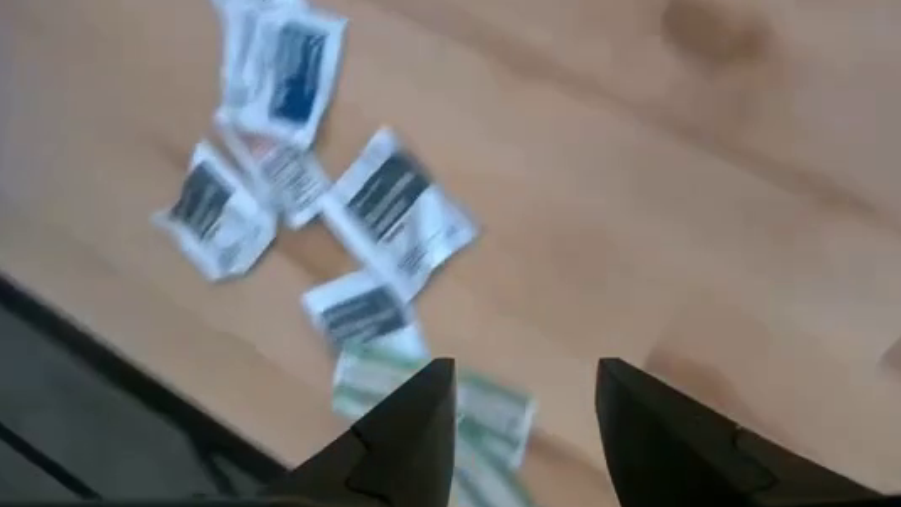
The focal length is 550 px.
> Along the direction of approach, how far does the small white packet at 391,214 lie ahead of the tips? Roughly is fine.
121 millimetres
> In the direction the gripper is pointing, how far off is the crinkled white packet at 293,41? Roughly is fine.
138 millimetres
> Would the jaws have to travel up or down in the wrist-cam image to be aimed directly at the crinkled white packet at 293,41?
Up
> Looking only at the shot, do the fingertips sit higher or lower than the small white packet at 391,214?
Lower
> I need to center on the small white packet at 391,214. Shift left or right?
Left
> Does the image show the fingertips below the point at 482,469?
No
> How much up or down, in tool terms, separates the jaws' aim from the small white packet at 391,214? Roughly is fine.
Up by 4 millimetres
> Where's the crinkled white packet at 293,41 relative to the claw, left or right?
Left
